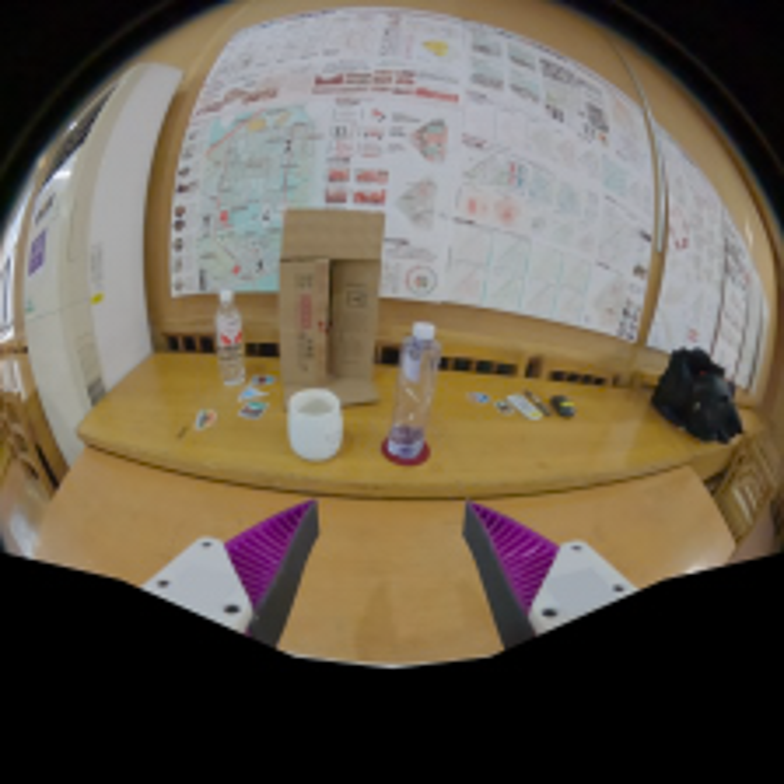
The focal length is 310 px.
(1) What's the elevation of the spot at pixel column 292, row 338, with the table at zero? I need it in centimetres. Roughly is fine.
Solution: Its height is 12 cm.
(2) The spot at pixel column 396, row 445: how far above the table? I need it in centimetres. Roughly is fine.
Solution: It's 3 cm up.
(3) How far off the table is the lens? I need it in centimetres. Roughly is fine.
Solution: The camera is at 37 cm.
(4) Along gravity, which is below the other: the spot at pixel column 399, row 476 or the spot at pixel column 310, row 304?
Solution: It's the spot at pixel column 399, row 476.
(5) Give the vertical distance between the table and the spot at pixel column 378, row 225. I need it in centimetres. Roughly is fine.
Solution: It's 38 cm up.
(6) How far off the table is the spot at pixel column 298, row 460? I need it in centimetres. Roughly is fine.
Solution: Its height is 0 cm.
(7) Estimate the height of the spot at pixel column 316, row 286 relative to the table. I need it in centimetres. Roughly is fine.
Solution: Its height is 24 cm.
